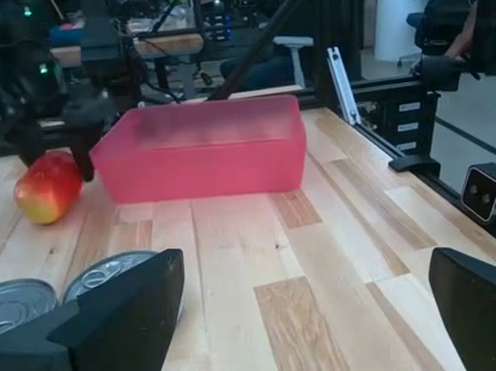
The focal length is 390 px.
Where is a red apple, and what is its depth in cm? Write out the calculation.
Position in the image: (47, 188)
Endpoints: (24, 213), (75, 162)
Size in the image = sqrt((75 - 24)**2 + (213 - 162)**2) = 72 px
Physical size ~ 7.8 cm
Distance from the camera = focal length * physical size / size in the image = 390 * 7.8 / 72 = 42.2 cm
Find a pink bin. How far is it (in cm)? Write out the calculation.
Position in the image: (209, 149)
Endpoints: (91, 158), (305, 141)
Size in the image = sqrt((305 - 91)**2 + (158 - 141)**2) = 215 px
Physical size ~ 24.0 cm
Distance from the camera = focal length * physical size / size in the image = 390 * 24.0 / 215 = 43.5 cm
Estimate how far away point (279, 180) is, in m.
0.46
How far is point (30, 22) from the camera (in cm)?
41.3
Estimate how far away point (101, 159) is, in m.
0.44
